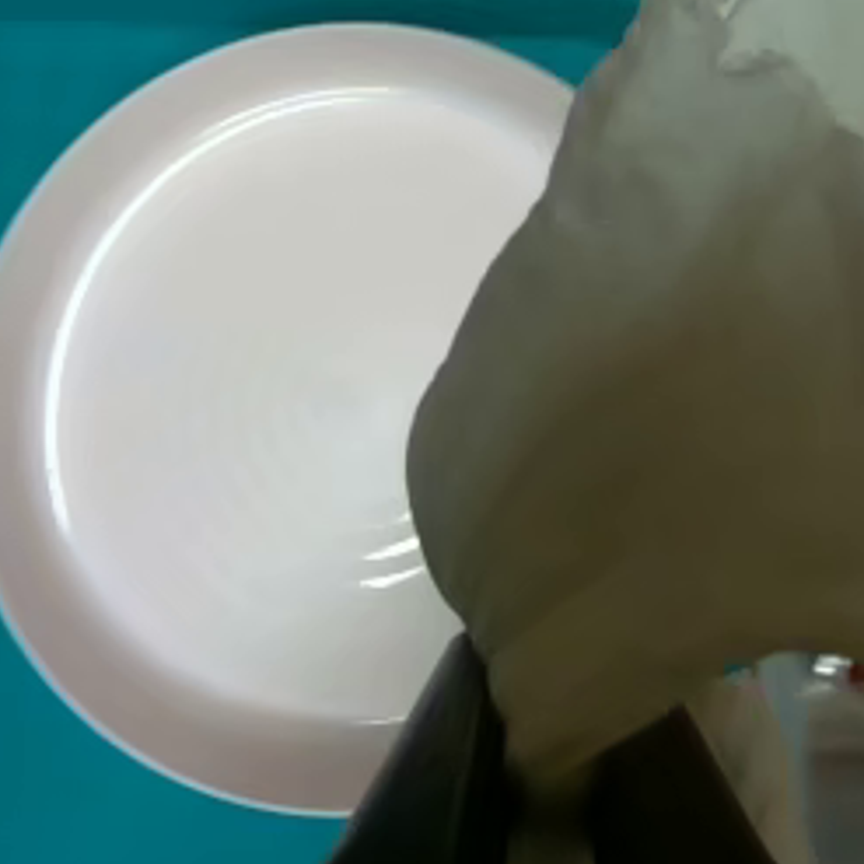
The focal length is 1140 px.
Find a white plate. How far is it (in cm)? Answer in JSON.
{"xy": [257, 232], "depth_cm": 28.6}
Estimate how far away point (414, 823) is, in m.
0.062
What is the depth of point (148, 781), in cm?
27.6
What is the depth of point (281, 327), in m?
0.286
